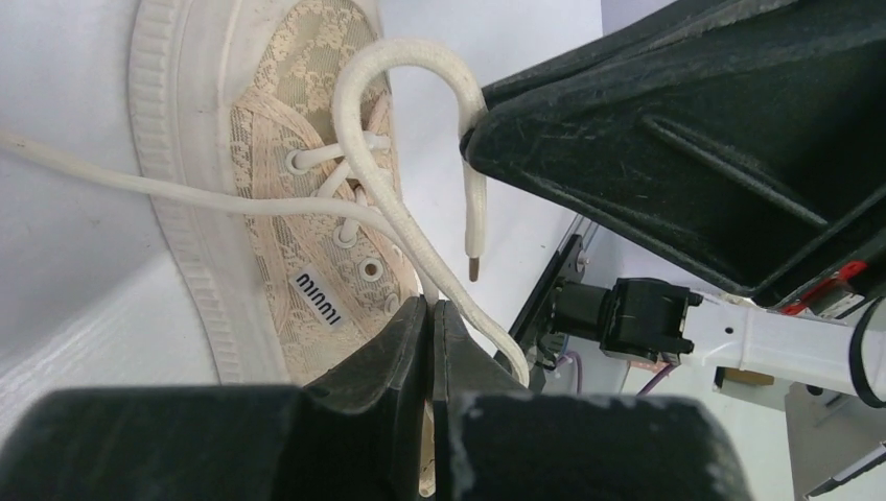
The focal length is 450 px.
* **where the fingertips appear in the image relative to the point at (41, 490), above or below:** above
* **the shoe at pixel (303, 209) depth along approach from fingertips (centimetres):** 3
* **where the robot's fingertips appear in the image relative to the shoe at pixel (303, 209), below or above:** below
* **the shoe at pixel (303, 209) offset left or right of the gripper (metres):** left: 0.05
